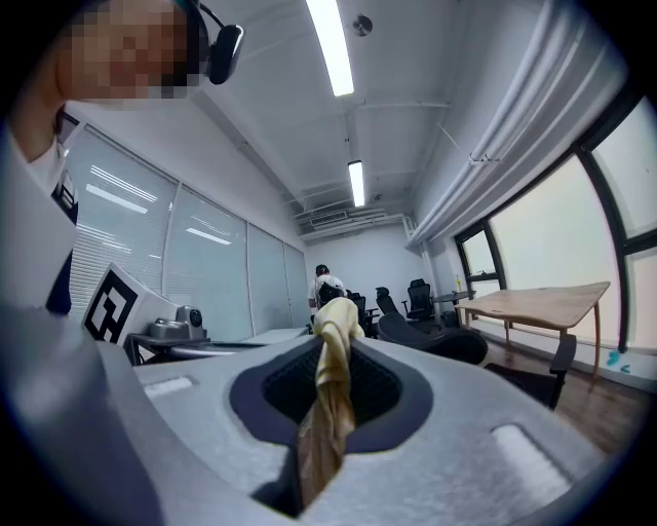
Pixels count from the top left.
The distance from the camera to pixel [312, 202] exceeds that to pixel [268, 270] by 4.4 ft.
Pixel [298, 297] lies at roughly 11.6 ft from the camera.
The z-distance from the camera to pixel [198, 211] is 4.7 ft.
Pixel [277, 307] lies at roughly 8.8 ft from the camera.
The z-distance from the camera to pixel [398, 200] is 12.5 ft.
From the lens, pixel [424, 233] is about 9.8 ft away.
